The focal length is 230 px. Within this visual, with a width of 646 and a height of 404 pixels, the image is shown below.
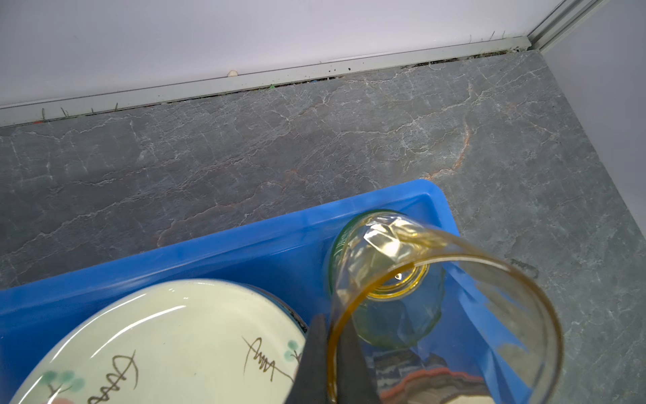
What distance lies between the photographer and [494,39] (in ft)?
1.356

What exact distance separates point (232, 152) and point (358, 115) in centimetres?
16.1

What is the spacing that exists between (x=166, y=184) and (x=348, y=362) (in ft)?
0.804

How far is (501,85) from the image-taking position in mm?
358

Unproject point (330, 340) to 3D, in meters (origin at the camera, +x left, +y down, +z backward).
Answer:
(-0.001, 0.045, -0.077)

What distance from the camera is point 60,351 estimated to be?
144 millimetres

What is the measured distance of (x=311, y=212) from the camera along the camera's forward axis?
0.151 m

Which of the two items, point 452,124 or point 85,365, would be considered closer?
point 85,365

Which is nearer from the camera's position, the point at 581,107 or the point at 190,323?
the point at 190,323

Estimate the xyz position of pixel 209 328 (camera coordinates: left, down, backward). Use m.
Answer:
(0.090, 0.093, -0.175)

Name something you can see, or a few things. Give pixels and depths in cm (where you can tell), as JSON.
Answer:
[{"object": "green tumbler", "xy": [402, 328]}, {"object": "amber tumbler", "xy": [384, 245]}, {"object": "blue bin", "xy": [245, 245], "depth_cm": 14.0}]

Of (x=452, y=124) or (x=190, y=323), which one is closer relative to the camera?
(x=190, y=323)

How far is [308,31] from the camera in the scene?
0.909 feet

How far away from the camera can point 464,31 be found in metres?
0.368

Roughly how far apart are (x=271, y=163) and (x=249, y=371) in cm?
18.1

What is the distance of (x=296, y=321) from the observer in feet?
0.625

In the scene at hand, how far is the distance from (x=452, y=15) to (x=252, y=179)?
0.358 m

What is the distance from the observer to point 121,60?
0.233 m
